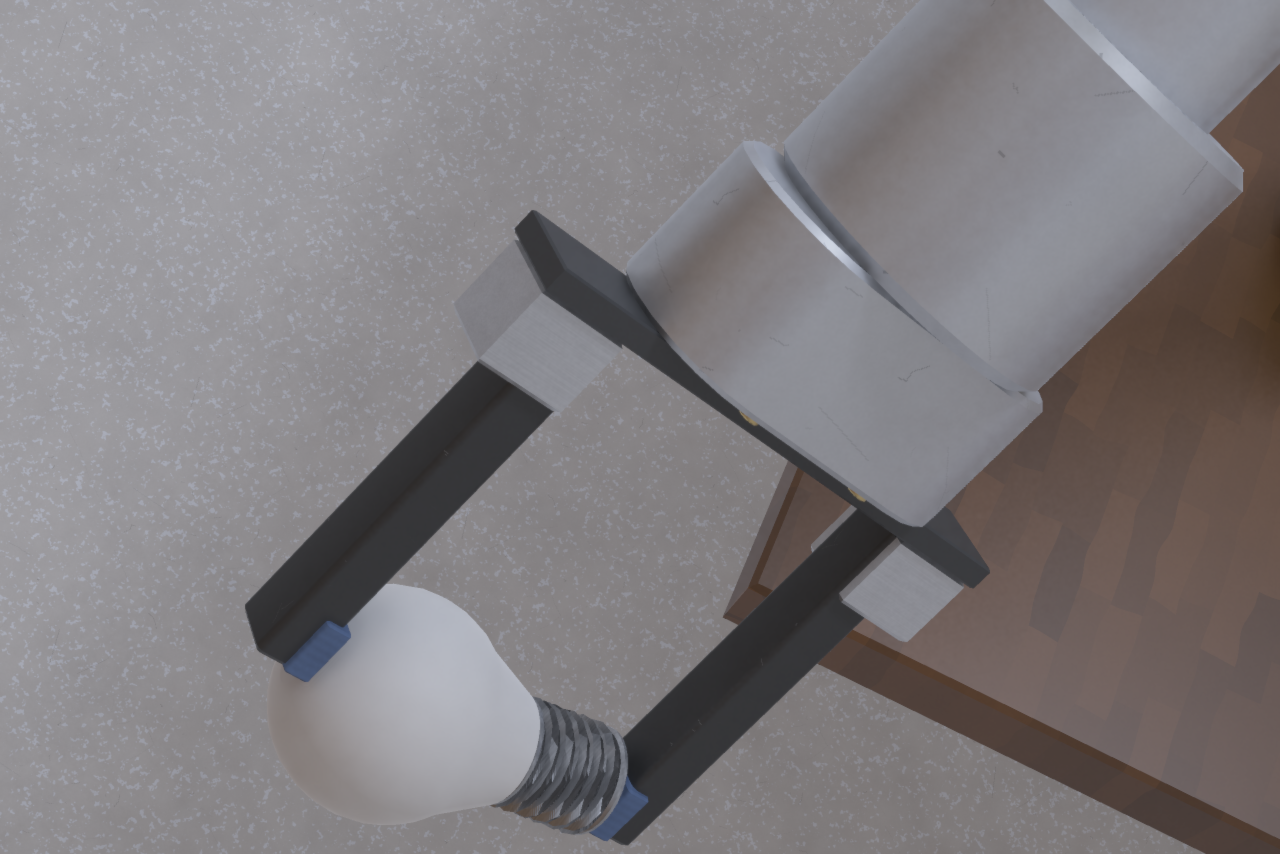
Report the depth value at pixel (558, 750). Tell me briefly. 56.5 cm, roughly.
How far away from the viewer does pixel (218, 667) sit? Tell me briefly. Approximately 146.2 cm.
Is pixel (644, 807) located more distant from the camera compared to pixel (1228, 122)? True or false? false
